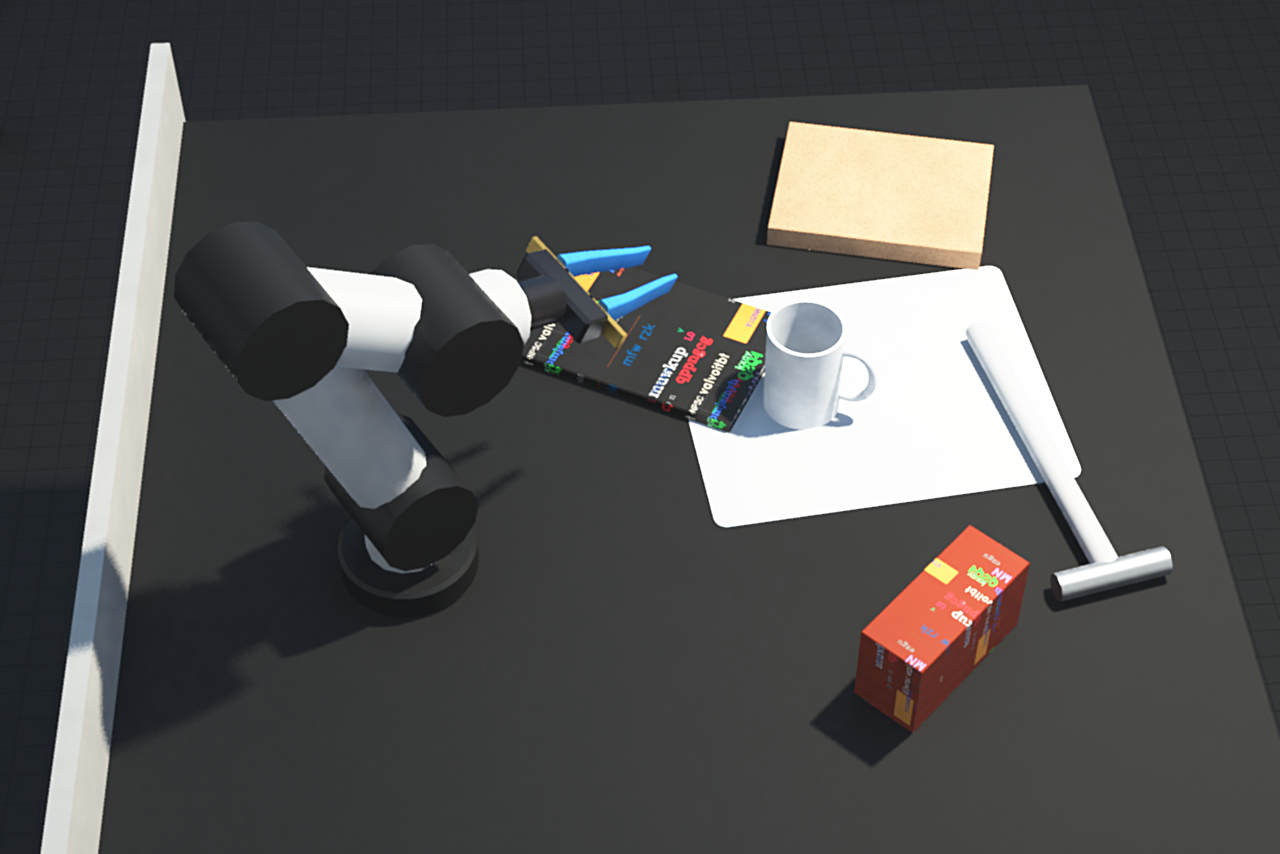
- the box @ column 940, row 628 z-depth: 1.94 m
- front-most of point column 862, row 84, the book @ column 665, row 350: the book @ column 665, row 350
- point column 449, row 371/the hammer @ column 1063, row 487 closer to camera: point column 449, row 371
- depth of point column 330, row 819: 1.92 m
- far object point column 320, row 408 vs the mug @ column 809, row 365: the mug @ column 809, row 365
- estimated depth of point column 646, row 380: 2.24 m
- range to point column 890, row 207: 2.38 m
